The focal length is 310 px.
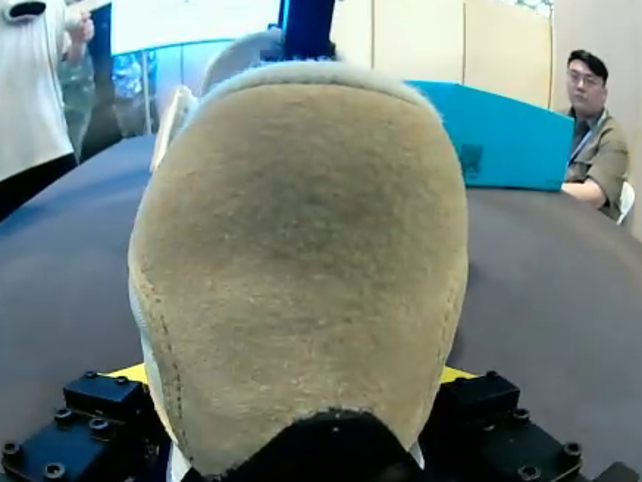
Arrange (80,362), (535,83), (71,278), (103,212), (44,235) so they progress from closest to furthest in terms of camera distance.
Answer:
(80,362), (71,278), (44,235), (103,212), (535,83)

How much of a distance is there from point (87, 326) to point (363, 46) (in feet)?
7.512

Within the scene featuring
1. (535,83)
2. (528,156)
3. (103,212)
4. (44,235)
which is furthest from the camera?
(535,83)

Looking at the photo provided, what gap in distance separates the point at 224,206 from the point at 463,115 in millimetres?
397

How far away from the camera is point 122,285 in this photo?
0.180 m

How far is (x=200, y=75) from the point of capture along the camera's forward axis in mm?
1675

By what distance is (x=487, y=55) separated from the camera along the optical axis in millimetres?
1960

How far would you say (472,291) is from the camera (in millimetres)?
194

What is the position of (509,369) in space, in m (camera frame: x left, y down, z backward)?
(-0.102, 0.067, -0.133)

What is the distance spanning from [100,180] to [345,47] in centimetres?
195.8

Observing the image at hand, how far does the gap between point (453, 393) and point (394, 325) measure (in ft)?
0.122

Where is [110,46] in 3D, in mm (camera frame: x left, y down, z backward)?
(1201, -1174, -1241)

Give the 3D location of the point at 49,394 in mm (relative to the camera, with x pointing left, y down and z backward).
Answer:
(134, 78, -95)

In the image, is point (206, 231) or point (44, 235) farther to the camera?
point (44, 235)

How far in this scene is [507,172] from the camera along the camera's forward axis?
40.7 centimetres

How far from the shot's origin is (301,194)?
51 millimetres

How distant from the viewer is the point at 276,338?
0.167ft

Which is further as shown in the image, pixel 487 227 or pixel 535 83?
pixel 535 83

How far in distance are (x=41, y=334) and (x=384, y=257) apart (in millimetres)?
205

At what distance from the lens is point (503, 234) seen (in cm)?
27.5

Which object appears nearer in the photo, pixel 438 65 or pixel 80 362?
pixel 80 362

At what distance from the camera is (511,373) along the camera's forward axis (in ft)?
0.428

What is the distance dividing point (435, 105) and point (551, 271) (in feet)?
0.916
